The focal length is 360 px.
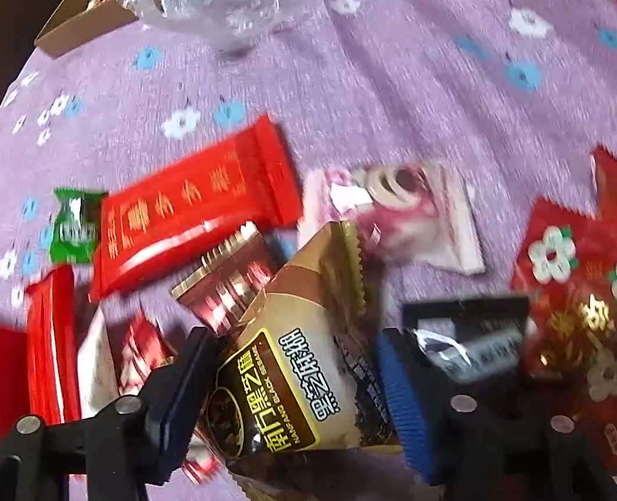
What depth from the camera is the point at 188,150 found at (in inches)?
7.27

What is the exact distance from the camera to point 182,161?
16.6cm

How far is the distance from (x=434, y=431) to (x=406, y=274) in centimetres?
7.6

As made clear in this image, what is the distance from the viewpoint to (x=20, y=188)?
226mm

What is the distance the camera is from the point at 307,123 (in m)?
0.17

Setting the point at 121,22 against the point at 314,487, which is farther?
the point at 121,22

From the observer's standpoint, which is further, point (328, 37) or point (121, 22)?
point (121, 22)

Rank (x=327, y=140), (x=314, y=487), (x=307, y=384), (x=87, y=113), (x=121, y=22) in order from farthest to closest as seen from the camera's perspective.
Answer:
(x=121, y=22) > (x=87, y=113) > (x=327, y=140) > (x=314, y=487) > (x=307, y=384)

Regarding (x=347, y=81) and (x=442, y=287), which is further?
(x=347, y=81)

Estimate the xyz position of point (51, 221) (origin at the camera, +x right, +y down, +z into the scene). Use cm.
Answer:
(-17.8, -1.9, 20.1)

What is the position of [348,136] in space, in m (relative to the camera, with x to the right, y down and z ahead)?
(0.019, -0.054, 0.161)

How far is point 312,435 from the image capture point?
0.09 m

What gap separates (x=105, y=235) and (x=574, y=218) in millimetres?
206

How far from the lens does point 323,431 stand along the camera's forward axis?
0.281ft

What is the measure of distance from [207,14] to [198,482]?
25.6cm

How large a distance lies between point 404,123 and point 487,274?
0.253 ft

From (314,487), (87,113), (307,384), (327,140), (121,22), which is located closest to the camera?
(307,384)

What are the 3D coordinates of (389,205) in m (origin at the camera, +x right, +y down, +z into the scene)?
(0.029, -0.016, 0.124)

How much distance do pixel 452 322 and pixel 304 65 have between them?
154 millimetres

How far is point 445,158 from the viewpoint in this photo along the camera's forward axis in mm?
145

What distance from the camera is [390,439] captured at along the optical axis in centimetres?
9.6

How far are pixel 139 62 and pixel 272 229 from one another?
19.5 centimetres

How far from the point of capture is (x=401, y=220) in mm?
122
